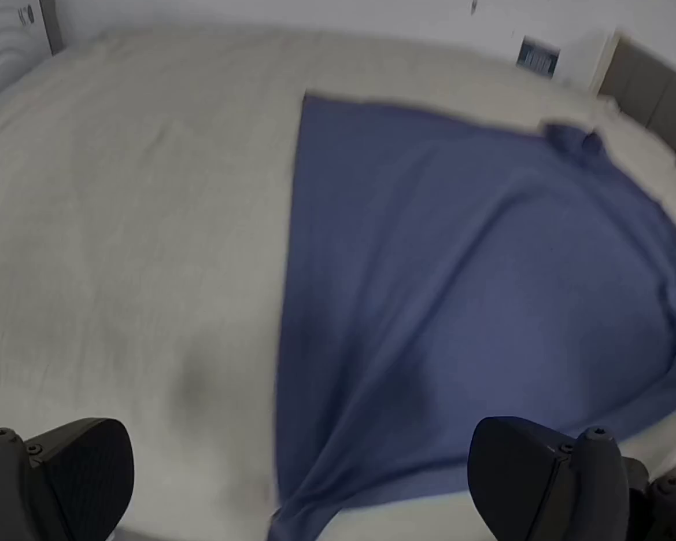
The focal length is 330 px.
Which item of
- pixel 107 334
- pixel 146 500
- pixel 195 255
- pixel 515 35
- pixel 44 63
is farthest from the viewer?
pixel 515 35

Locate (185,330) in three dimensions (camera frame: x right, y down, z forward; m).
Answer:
(-0.104, 0.042, 0.207)

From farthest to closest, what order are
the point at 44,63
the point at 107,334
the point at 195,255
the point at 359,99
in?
the point at 44,63 > the point at 359,99 > the point at 195,255 > the point at 107,334

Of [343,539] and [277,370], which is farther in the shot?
[277,370]

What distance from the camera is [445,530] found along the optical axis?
0.15 metres

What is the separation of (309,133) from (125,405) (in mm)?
339

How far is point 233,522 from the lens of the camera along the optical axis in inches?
5.57

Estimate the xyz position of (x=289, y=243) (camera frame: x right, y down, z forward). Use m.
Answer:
(-0.039, -0.022, 0.264)

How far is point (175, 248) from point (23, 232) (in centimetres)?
19.1

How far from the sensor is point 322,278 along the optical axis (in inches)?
9.70

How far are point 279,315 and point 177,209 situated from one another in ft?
0.48

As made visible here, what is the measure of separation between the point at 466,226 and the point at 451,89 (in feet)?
1.39

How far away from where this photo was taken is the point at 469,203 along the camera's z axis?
325mm

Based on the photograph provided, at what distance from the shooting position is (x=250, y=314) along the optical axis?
0.22 metres

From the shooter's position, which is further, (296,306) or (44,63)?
(44,63)

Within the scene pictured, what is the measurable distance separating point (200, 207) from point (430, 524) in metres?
0.31

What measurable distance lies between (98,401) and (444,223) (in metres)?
0.32

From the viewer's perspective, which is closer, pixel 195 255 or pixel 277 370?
pixel 277 370

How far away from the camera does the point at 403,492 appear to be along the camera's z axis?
6.52 inches

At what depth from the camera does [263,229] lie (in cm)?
27.2

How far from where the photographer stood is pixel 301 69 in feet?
1.74

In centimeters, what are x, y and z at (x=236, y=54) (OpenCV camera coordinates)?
(-20.6, -46.1, 57.5)

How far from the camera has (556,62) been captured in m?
0.93
